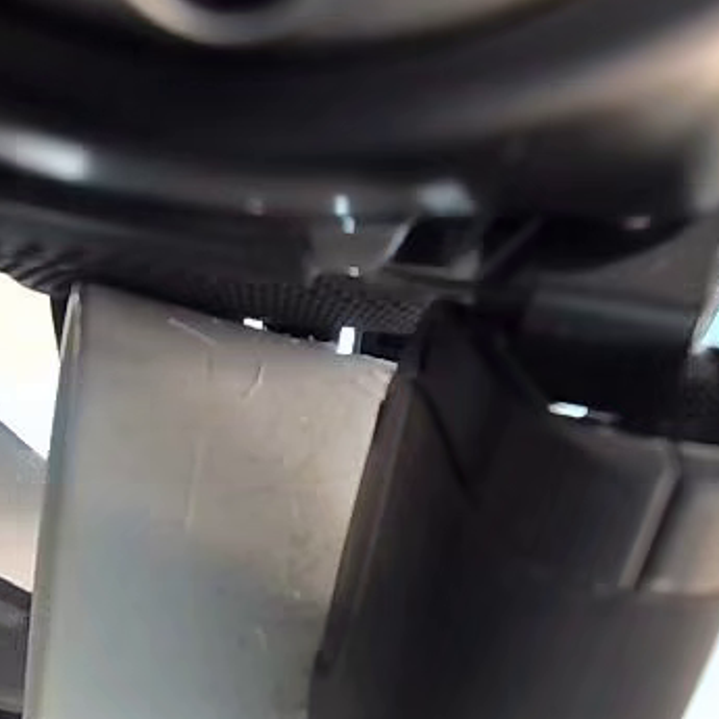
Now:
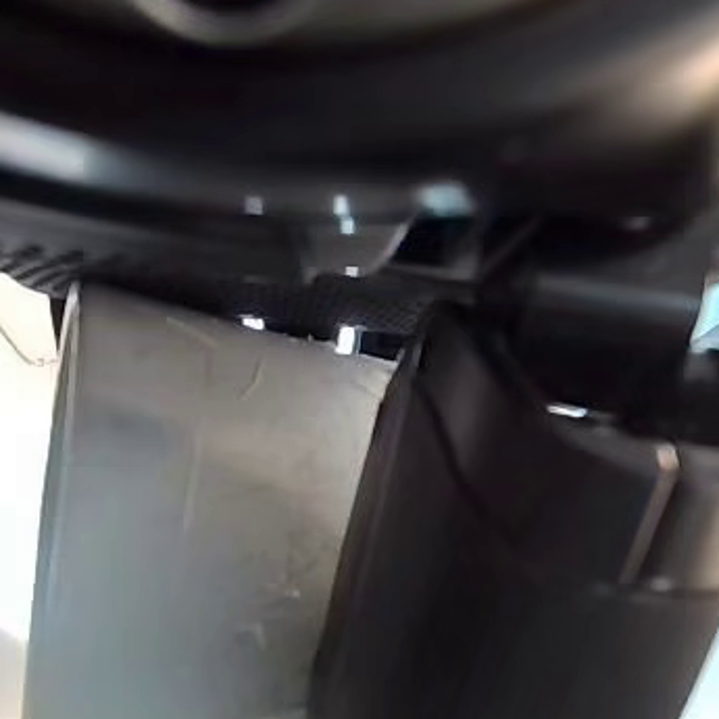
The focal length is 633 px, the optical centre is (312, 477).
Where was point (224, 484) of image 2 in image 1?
moved
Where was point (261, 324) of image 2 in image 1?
moved
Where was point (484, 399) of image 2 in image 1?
on the gripper
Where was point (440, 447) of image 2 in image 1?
on the gripper
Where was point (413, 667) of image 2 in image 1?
on the gripper
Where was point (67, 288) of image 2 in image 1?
on the gripper
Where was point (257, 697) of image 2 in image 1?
moved
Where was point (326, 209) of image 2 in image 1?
on the gripper
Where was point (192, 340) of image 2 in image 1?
moved
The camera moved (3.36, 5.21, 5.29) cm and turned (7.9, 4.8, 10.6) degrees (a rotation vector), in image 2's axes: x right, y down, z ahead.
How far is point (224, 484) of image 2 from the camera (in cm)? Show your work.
Same point in image 1: it moved, so can't triangulate
Estimated depth: about 8.4 cm
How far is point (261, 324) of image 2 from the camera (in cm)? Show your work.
Same point in image 1: it moved, so can't triangulate
Estimated depth: about 8.3 cm
